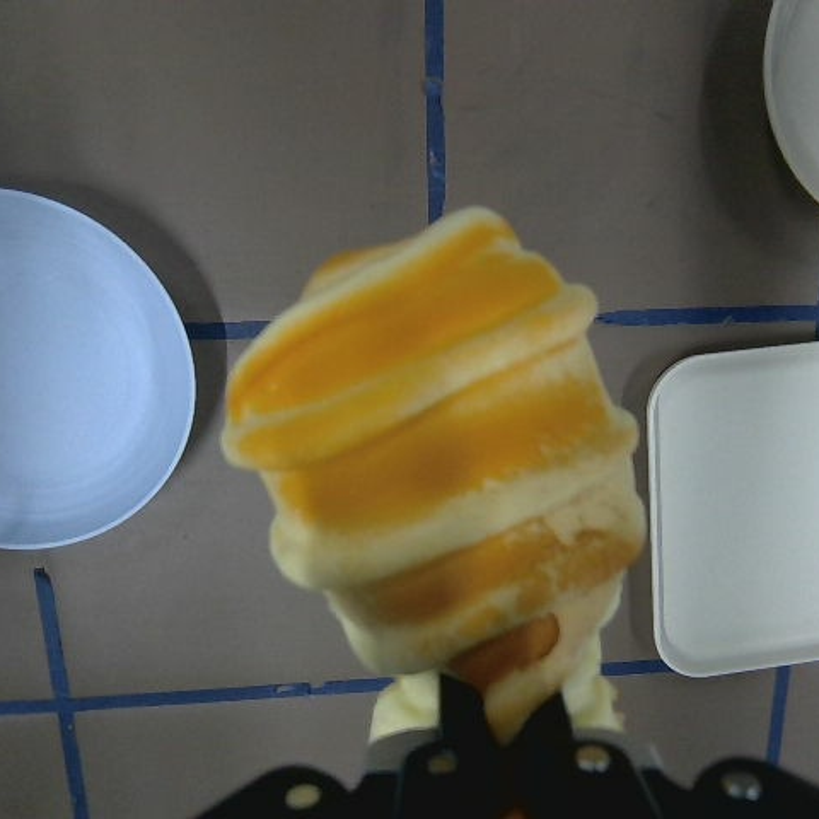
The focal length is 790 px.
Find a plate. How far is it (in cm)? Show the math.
Pixel: (43, 388)
Endpoints: (40, 197), (40, 546)
Span in the image = 546 - 197 = 349 px
True span: about 19.8 cm
Distance from the camera = focal length * true span / span in the image = 790 * 19.8 / 349 = 44.8 cm
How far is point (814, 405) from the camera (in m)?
0.502
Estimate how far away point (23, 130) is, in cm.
42.0
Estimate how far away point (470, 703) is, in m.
0.133
